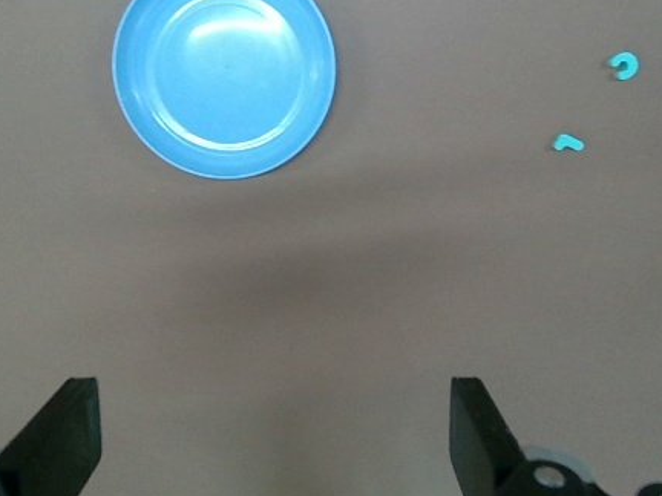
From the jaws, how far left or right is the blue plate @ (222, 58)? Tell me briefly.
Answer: Roughly 74 mm to the left.
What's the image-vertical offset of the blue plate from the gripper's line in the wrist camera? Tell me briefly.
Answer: Just 126 mm up.
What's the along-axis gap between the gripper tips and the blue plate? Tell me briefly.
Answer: 391 mm from the fingertips.
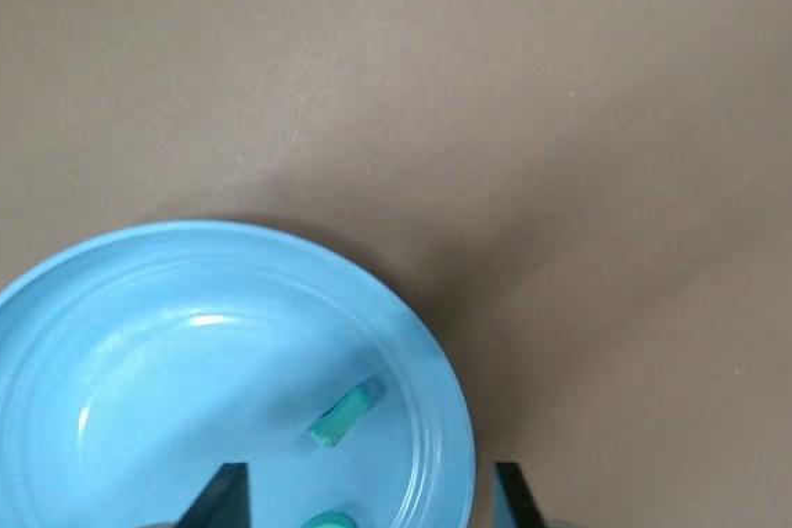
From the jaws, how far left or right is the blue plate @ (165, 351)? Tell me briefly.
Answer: Roughly 82 mm to the left.
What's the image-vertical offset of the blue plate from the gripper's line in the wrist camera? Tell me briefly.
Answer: Just 31 mm up.
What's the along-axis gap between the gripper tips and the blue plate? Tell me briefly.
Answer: 45 mm from the fingertips.
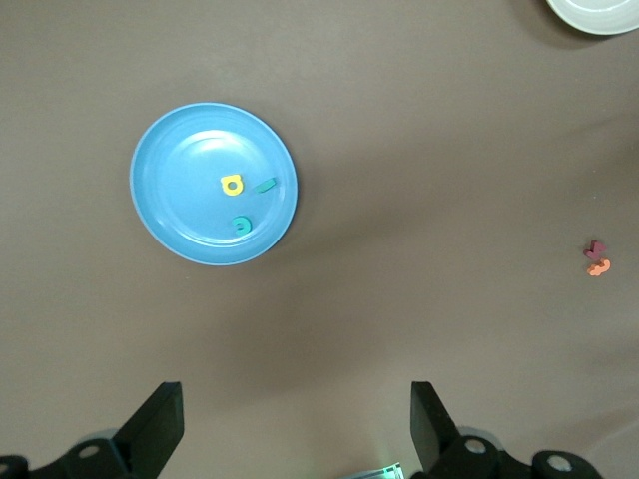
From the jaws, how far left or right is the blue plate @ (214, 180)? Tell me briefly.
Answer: Roughly 125 mm to the left.
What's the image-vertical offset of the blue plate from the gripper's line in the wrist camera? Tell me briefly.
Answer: Just 113 mm up.
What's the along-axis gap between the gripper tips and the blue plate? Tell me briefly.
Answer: 327 mm from the fingertips.
